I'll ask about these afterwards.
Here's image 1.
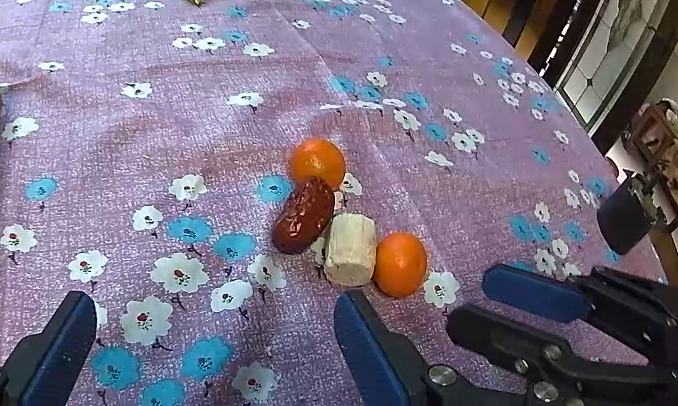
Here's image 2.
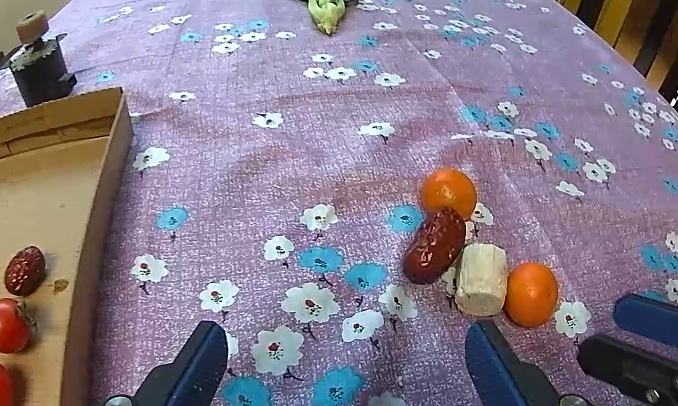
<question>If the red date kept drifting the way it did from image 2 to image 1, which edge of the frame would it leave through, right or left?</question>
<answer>left</answer>
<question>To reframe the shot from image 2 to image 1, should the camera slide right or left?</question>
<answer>right</answer>
